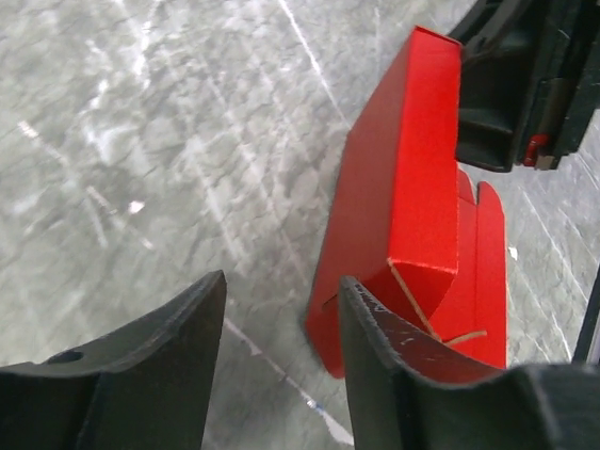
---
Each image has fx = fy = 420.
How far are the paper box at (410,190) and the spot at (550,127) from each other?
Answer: roughly 94 mm
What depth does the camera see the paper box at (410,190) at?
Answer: roughly 146 mm
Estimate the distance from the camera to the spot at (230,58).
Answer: roughly 245 mm
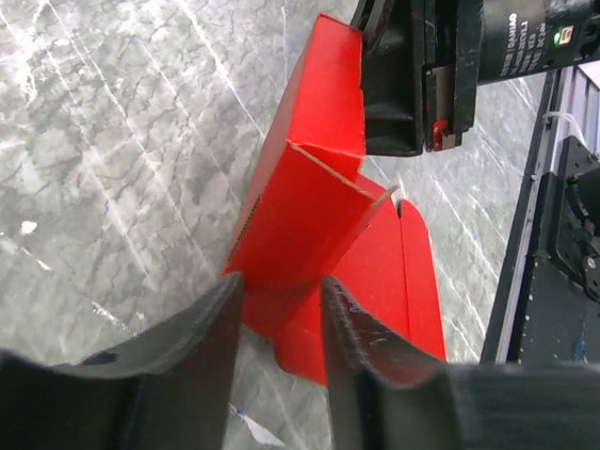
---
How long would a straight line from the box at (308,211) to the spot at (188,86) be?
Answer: roughly 160 mm
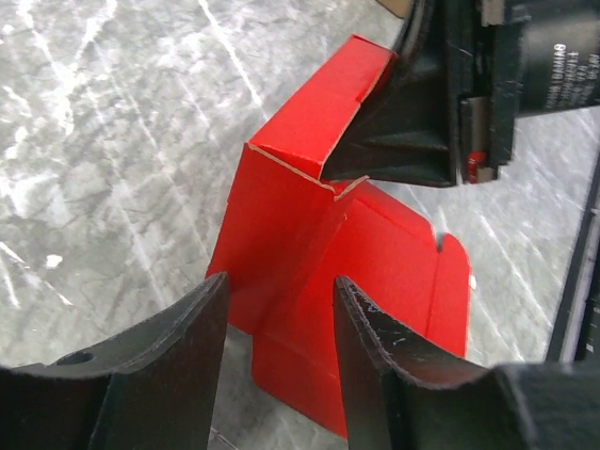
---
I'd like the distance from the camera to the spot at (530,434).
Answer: roughly 30 mm
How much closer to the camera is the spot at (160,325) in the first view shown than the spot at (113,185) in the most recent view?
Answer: 109 mm
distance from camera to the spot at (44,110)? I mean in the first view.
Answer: roughly 189 mm
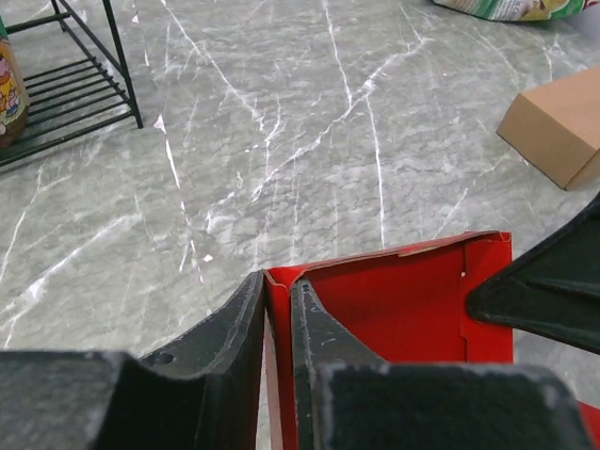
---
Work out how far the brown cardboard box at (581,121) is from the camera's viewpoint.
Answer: roughly 386 mm
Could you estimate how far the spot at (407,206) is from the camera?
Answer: roughly 371 mm
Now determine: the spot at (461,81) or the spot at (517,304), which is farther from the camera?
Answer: the spot at (461,81)
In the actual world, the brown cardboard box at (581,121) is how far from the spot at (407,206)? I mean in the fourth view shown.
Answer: roughly 184 mm
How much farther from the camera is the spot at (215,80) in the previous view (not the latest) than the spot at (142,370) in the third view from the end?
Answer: 195 mm
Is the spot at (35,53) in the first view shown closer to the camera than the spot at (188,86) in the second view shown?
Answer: yes
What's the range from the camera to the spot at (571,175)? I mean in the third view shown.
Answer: roughly 390 mm
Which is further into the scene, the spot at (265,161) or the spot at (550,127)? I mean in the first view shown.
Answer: the spot at (265,161)
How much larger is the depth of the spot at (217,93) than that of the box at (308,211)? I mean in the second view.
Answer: roughly 130 mm
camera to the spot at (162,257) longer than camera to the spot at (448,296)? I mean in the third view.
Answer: no
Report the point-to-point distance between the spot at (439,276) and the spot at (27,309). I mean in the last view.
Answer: roughly 269 mm
